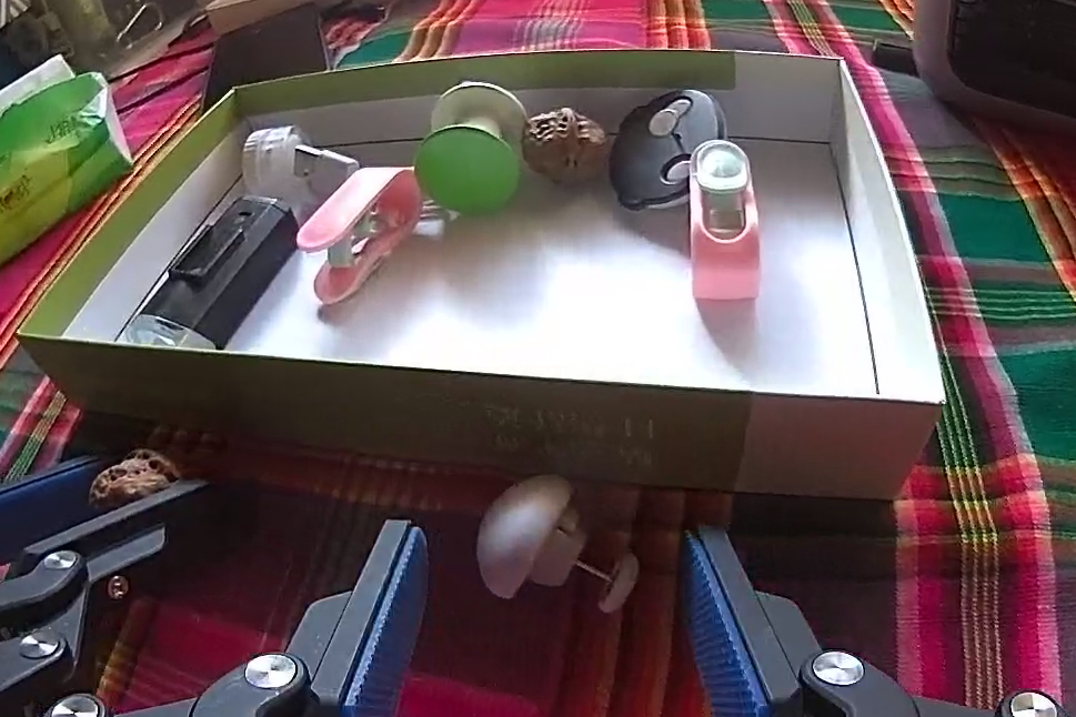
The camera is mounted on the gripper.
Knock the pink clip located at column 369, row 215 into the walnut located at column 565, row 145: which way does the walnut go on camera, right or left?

Right.

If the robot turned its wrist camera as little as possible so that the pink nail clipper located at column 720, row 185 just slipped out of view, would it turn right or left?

Left.

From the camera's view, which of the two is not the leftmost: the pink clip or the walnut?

The walnut.

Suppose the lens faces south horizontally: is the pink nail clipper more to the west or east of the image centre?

West.

